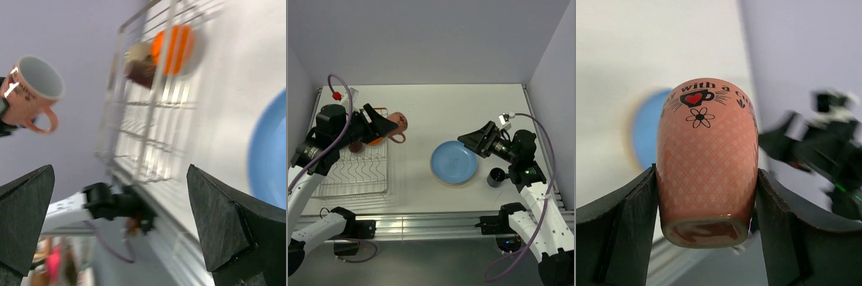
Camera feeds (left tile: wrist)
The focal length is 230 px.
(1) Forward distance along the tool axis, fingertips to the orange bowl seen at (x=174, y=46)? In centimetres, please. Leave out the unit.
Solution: 38.8
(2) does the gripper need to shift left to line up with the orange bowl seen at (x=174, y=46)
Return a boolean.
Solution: false
